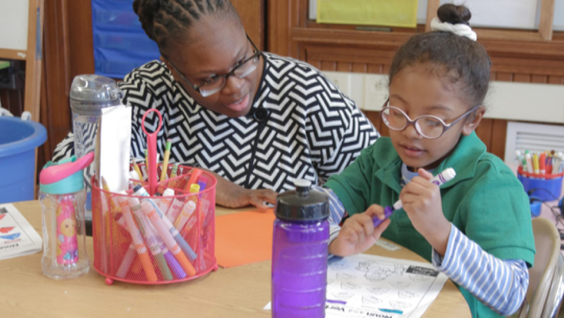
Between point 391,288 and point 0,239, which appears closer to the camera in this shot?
point 391,288

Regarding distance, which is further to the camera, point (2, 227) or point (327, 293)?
point (2, 227)

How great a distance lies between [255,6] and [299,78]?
4.57ft

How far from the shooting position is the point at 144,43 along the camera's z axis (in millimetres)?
3256

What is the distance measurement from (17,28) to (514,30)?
7.37 ft

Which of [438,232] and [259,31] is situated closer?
[438,232]

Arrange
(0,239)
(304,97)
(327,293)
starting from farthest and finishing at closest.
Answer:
(304,97) → (0,239) → (327,293)

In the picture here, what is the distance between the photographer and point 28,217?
54.3 inches

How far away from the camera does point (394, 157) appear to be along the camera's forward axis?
1.36 metres

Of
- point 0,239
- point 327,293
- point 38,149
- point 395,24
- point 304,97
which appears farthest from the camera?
point 38,149

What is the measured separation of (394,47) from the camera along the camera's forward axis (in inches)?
111

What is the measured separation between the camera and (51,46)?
133 inches

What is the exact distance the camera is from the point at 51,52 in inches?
134

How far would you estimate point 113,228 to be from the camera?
1040 mm

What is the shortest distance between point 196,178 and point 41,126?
56.4 inches

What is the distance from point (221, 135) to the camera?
1668 mm

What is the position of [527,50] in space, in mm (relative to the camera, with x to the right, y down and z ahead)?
(989, -437, 2664)

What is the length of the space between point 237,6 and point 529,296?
2078 millimetres

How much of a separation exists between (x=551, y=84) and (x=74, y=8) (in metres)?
2.27

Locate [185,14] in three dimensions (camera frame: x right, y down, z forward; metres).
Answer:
(-0.21, -0.32, 1.47)

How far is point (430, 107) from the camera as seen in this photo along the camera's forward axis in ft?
3.87

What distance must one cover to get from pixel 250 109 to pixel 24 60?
2.23m

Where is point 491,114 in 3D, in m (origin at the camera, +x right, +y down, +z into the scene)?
(0.89, -0.19, 2.81)
